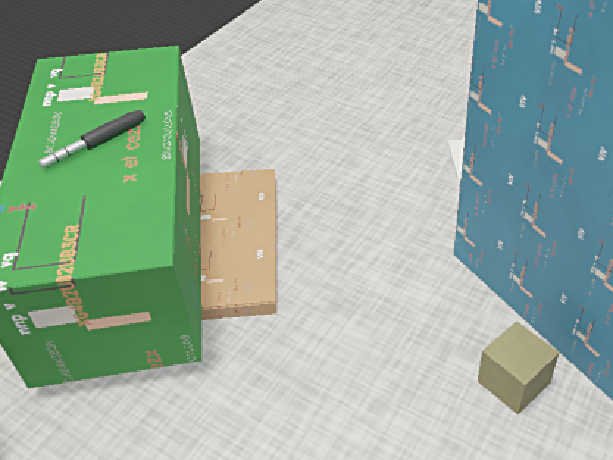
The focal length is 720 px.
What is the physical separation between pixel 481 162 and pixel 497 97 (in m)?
0.053

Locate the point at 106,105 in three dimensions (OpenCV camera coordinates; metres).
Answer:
(-0.137, -0.086, 0.510)

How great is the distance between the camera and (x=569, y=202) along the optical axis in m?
0.383

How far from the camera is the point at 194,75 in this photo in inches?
28.34

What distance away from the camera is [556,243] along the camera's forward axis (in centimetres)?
40.9

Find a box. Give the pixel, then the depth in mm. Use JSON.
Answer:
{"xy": [97, 224], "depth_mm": 425}

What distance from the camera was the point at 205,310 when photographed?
49.4 centimetres

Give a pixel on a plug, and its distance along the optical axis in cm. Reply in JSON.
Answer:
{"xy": [96, 137], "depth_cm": 47.0}

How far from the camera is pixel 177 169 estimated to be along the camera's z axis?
462 mm

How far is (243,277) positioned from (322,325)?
0.067m

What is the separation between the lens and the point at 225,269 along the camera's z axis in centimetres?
51.5

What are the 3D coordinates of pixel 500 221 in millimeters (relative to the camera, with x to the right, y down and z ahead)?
(125, -6, 450)

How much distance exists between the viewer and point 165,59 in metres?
0.548

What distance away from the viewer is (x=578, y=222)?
0.384 m
